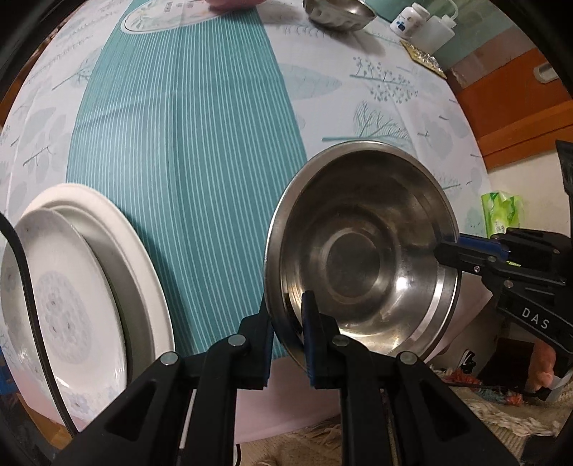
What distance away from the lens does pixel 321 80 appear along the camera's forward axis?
0.609 feet

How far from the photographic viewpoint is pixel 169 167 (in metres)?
0.15

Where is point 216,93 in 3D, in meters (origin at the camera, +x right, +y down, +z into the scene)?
(-0.062, -0.137, 0.159)

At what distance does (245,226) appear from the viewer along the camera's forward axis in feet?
0.53

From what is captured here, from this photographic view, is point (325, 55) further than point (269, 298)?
Yes

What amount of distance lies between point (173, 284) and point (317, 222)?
11.2 centimetres

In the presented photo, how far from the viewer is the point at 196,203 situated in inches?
5.99

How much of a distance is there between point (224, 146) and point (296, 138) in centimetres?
6.2

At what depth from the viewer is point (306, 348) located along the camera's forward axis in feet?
0.28

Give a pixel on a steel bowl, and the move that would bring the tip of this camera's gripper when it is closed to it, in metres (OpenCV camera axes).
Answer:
[361,250], offset (0.057, -0.029, 0.028)

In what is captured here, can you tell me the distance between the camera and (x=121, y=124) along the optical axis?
136mm

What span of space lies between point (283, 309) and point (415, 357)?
0.200 ft

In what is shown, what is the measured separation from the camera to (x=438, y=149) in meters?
0.22

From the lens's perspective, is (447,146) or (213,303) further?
(447,146)

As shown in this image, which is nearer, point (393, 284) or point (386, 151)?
point (386, 151)

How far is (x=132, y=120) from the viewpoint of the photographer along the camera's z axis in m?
0.14

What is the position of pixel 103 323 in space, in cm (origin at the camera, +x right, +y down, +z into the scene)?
(-13.5, 6.0, 11.3)

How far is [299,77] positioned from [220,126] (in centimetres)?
10.3
